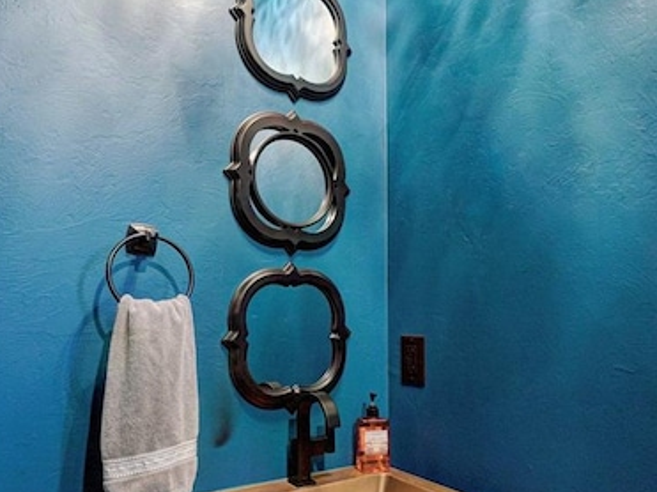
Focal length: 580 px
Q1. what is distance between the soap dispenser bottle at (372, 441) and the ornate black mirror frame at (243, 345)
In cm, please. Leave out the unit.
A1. 36.2

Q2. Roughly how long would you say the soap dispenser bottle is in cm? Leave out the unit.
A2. 17.0

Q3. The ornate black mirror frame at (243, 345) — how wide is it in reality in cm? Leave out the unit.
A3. 29.0

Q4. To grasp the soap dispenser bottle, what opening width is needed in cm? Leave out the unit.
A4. 7.6

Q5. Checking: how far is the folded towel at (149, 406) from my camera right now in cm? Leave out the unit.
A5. 94.2

